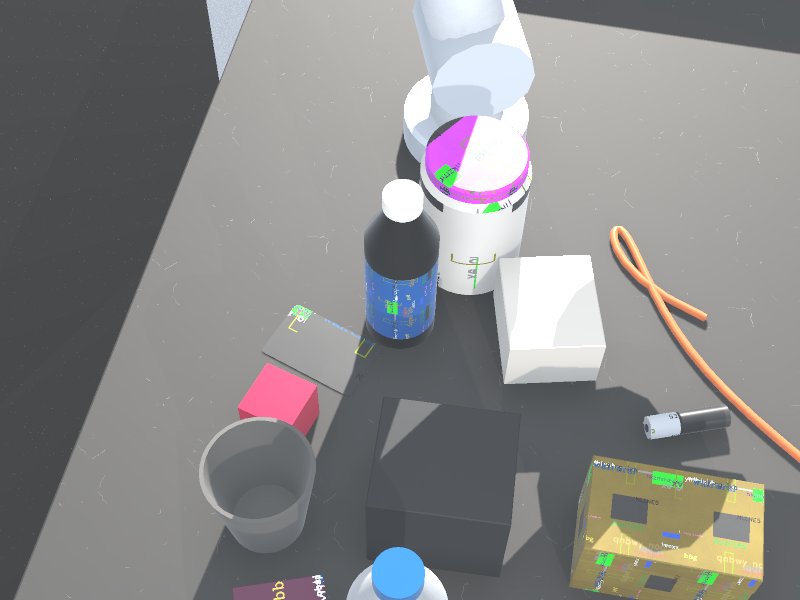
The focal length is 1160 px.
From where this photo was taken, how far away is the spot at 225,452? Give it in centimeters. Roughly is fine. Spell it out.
Eighty-three centimetres.
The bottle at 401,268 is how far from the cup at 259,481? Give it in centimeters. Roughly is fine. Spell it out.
Nineteen centimetres.
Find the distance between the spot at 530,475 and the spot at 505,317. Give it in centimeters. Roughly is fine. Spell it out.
Twelve centimetres.
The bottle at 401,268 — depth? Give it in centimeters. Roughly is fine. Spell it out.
Eighty-six centimetres.
